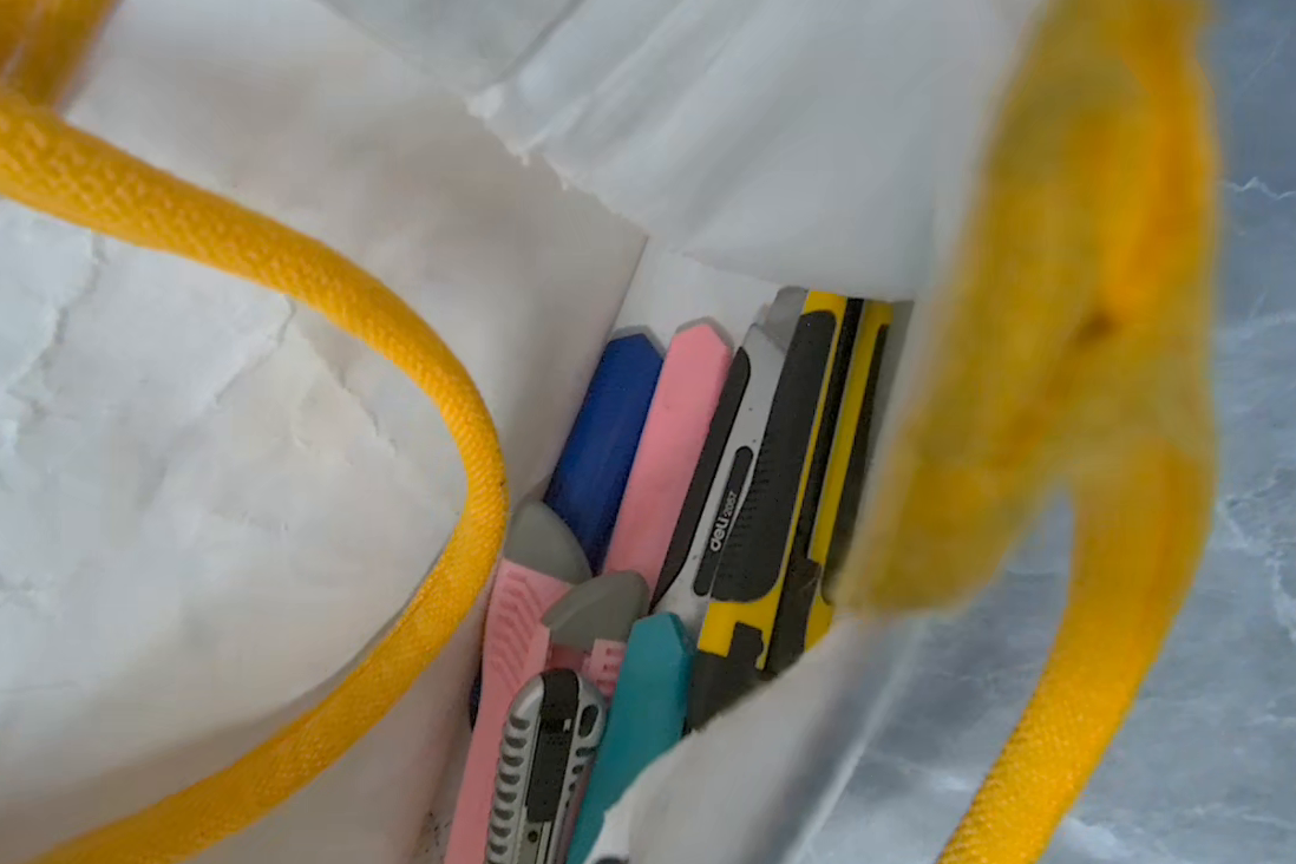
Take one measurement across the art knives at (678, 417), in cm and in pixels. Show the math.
True size ≈ 6.0 cm
Opposite edges: (628, 570), (711, 321)
Size in pixels = √((711 − 628)² + (570 − 321)²) = 262 px
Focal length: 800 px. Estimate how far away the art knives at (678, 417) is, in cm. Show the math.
Distance = focal length × true size ÷ size in pixels = 800 × 6.0 ÷ 262 = 18.3 cm
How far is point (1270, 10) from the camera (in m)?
0.240
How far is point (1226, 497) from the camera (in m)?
0.226
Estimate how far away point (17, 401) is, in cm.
10.7
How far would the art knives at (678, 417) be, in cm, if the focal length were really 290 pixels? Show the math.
Distance = focal length × true size ÷ size in pixels = 290 × 6.0 ÷ 262 = 6.6 cm
